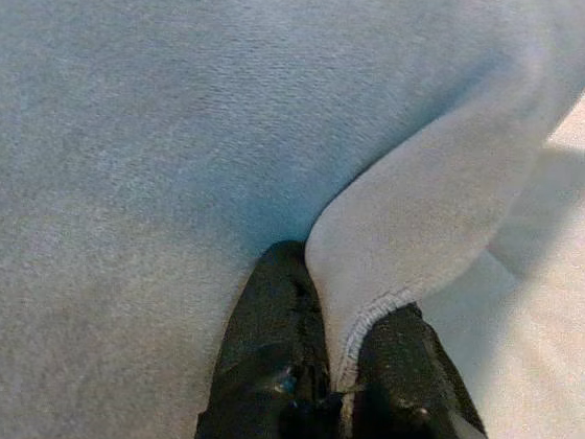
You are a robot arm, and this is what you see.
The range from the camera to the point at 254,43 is 8.6 centimetres.
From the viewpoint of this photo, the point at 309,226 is 9.7 centimetres away.
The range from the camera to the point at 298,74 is 9.0 centimetres.
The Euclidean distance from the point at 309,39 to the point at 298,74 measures 0.8 centimetres.
